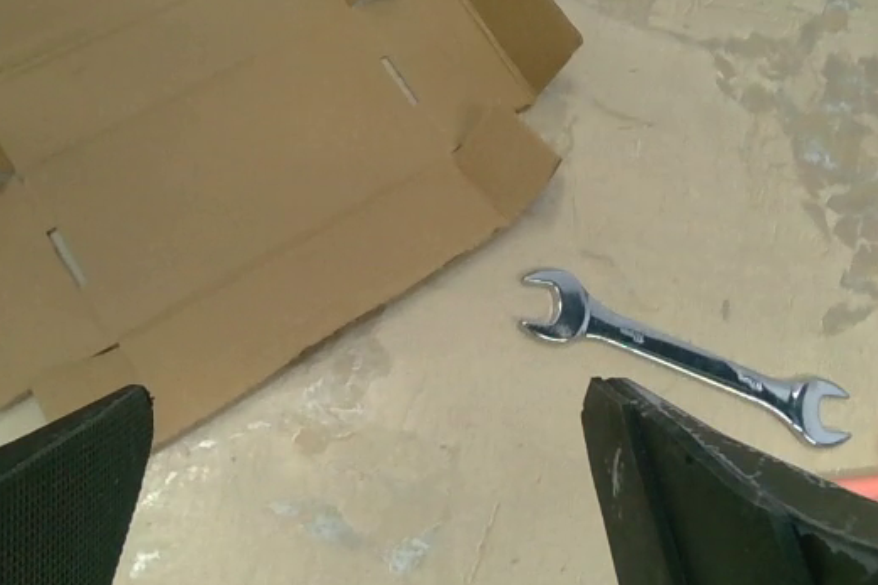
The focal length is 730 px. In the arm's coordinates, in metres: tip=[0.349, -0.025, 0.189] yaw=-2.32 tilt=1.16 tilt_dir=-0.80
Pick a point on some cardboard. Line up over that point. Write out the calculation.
Cardboard: pixel (255, 135)
Spot straight below the gripper: (342, 452)
Offset right in the image ≈ -0.046 m
Offset up in the image ≈ 0.145 m
Image right, in the arm's axes = (cos(yaw), sin(yaw)) = (cos(-2.32), sin(-2.32)) = (-0.681, -0.732)
Image up, in the arm's axes = (-sin(yaw), cos(yaw)) = (0.732, -0.681)
Move = offset right × image right + offset up × image up = -0.046 × (-0.681, -0.732) + 0.145 × (0.732, -0.681) = (0.137, -0.065) m
Goal = tip + move = (0.349, -0.025) + (0.137, -0.065) = (0.486, -0.090) m
Distance to move = √(0.137² + (-0.065)²) = 0.152 m
Lined up before moving (within 0.02 m)? 0.152 ≥ 0.02, so no
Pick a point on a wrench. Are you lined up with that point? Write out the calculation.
Wrench: pixel (791, 397)
Spot straight below the gripper: (342, 452)
Offset right in the image ≈ 0.215 m
Offset up in the image ≈ 0.029 m
Image right, in the arm's axes = (cos(yaw), sin(yaw)) = (cos(-2.32), sin(-2.32)) = (-0.681, -0.732)
Image up, in the arm's axes = (-sin(yaw), cos(yaw)) = (0.732, -0.681)
Move = offset right × image right + offset up × image up = 0.215 × (-0.681, -0.732) + 0.029 × (0.732, -0.681) = (-0.125, -0.177) m
Goal = tip + move = (0.349, -0.025) + (-0.125, -0.177) = (0.224, -0.202) m
Distance to move = √((-0.125)² + (-0.177)²) = 0.217 m
Lined up (within 0.02 m)? 0.217 ≥ 0.02, so no
